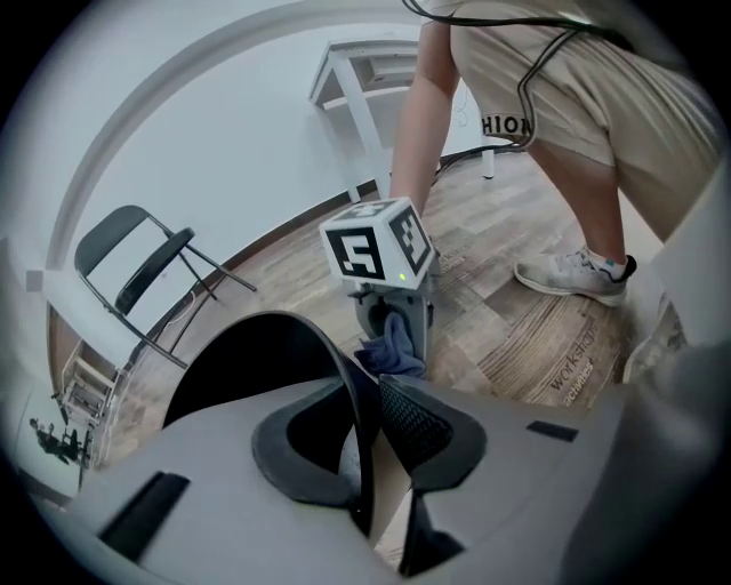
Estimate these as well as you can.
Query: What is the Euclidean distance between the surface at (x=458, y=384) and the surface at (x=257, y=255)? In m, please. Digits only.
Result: 1.362
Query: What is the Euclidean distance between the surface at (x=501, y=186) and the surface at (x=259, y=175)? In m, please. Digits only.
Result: 1.443
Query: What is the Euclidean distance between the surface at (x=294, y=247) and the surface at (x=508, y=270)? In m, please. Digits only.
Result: 0.997
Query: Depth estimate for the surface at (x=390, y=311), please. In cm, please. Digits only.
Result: 21.4
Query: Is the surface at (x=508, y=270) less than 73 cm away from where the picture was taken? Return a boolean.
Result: True
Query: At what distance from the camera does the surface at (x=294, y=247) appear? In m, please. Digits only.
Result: 0.940
